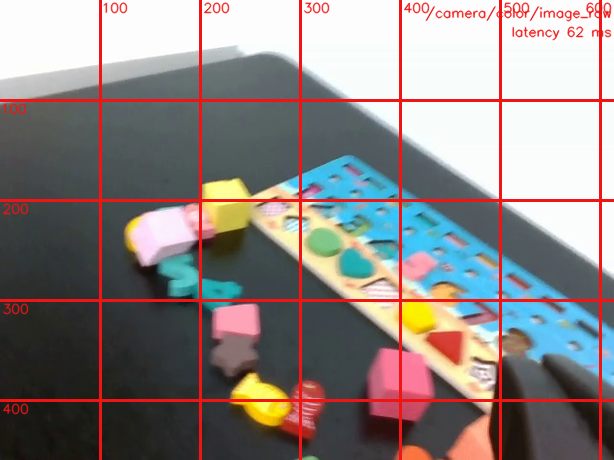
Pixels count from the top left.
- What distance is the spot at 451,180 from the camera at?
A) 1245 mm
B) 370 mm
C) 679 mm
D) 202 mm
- C)
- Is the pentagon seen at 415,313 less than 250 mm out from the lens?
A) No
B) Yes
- A)
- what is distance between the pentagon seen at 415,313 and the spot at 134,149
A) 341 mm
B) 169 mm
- A)
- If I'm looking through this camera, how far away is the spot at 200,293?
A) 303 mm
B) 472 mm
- B)
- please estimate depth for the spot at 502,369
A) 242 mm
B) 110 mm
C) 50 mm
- B)
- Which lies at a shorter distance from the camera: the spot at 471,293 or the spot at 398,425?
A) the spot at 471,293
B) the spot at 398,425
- B)
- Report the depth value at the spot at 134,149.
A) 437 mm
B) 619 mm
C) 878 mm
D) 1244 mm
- B)
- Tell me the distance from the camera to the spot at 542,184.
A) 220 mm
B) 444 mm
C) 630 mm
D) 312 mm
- C)
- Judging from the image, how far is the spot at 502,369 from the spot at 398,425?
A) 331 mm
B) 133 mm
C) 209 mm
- A)
